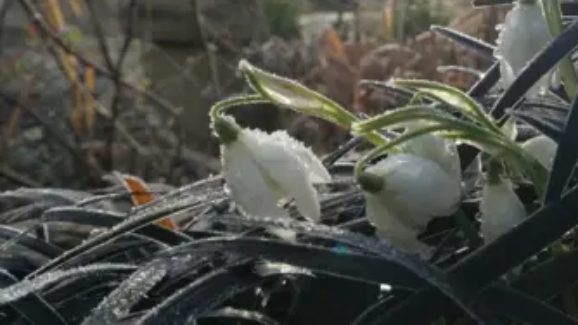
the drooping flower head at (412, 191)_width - 2 cm
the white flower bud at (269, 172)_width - 2 cm
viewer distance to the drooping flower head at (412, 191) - 28 cm
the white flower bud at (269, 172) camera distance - 29 cm
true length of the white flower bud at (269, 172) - 3 cm
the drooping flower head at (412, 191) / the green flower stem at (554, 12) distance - 5 cm
